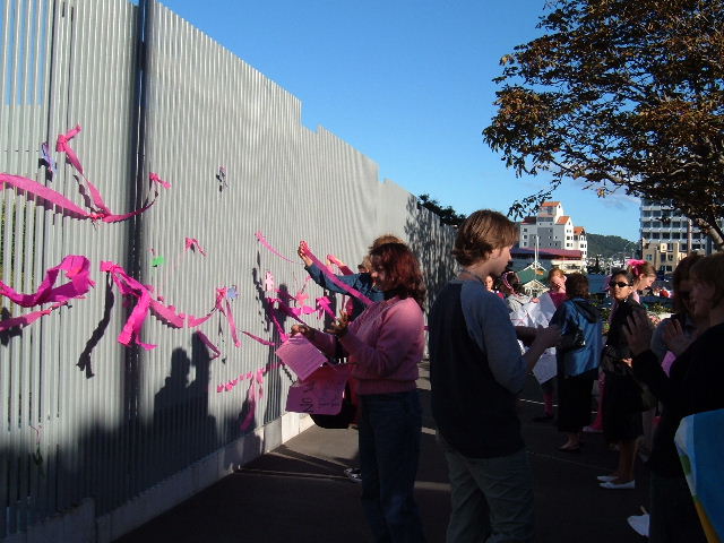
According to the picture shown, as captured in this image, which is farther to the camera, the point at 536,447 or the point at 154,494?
the point at 536,447

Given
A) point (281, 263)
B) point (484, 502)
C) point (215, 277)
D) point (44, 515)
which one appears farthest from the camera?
point (281, 263)

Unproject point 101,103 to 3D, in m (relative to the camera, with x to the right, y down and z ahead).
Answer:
(-1.48, -0.95, 4.32)

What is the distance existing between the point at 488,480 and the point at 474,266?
879 millimetres

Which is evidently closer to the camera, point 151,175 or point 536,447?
point 151,175

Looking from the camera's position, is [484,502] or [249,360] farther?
[249,360]

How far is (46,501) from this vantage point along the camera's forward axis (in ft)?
13.0

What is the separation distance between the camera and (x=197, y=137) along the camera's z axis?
5.57 meters

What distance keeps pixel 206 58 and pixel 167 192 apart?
125cm

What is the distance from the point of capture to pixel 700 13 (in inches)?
505

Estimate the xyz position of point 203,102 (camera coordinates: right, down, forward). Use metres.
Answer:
(-1.18, -1.25, 5.65)

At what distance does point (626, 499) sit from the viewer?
609 cm

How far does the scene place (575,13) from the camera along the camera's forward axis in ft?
47.6

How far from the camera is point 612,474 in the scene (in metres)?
6.71

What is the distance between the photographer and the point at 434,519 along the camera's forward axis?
5344 millimetres

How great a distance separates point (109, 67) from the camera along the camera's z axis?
173 inches

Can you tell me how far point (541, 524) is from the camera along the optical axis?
542 centimetres

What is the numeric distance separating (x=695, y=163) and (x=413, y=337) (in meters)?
11.3

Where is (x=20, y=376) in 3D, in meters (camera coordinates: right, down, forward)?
(-1.67, 0.51, 3.74)

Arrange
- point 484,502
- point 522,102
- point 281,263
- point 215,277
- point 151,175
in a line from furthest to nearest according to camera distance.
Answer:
point 522,102 > point 281,263 > point 215,277 > point 151,175 > point 484,502

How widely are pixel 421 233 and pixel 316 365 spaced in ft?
32.2

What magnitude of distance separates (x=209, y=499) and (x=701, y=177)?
11053mm

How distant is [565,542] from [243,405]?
290 centimetres
